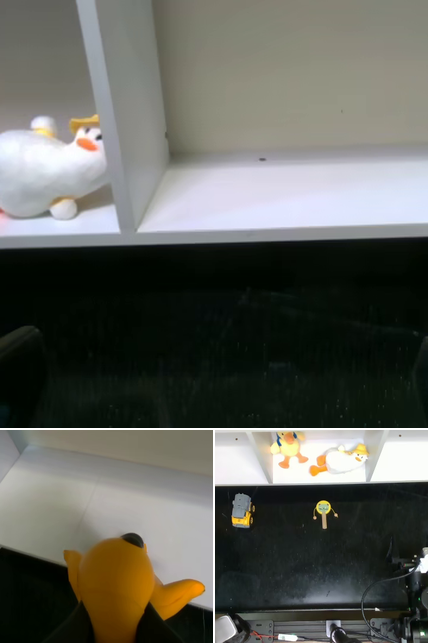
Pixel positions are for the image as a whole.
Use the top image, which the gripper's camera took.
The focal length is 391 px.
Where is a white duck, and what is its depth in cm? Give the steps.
Position in the image: (37, 172)
Edges: (17, 129), (19, 216)
Size in pixels = √((19 - 17)² + (216 - 129)²) = 87 px
True size ≈ 7.6 cm
Depth = focal length · true size / size in pixels = 391 · 7.6 / 87 = 34.2 cm
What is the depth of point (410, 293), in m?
0.374
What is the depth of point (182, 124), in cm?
44.6
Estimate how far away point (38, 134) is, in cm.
33.7
